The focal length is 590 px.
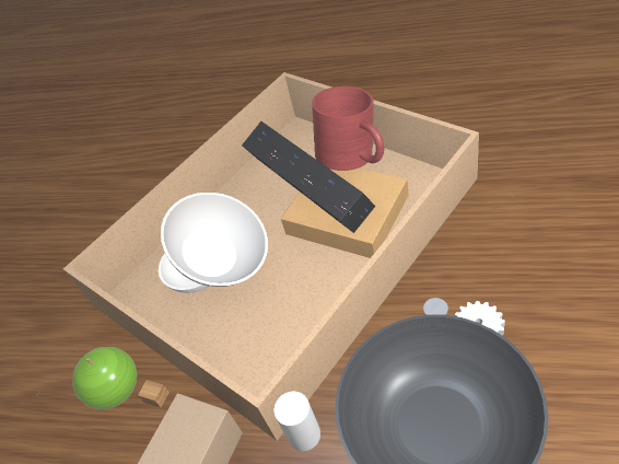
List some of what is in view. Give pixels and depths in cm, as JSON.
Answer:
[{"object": "box", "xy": [337, 234], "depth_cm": 68.4}, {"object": "coin", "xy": [435, 306], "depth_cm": 63.2}, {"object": "mug", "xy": [345, 134], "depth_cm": 70.8}]

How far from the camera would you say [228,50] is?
3.448 feet

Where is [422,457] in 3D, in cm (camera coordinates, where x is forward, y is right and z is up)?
(53.2, 10.1, -20.2)

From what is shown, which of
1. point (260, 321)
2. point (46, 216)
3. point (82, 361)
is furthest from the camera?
point (46, 216)

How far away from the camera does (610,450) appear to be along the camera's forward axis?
510mm

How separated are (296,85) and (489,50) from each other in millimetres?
312

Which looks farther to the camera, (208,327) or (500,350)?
(208,327)

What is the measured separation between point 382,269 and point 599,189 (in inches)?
11.47

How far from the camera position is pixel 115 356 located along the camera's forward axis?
0.607 meters

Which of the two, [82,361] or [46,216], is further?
[46,216]

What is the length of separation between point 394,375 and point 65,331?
39.6 centimetres

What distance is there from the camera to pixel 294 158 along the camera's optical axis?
0.703m

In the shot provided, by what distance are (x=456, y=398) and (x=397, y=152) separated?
1.163 feet

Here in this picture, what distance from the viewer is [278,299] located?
2.217 feet

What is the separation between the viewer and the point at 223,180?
81.6 cm

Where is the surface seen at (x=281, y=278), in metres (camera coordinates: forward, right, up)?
(0.694, -0.033, -0.054)

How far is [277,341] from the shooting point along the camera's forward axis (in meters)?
0.639

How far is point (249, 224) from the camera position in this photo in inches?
27.52
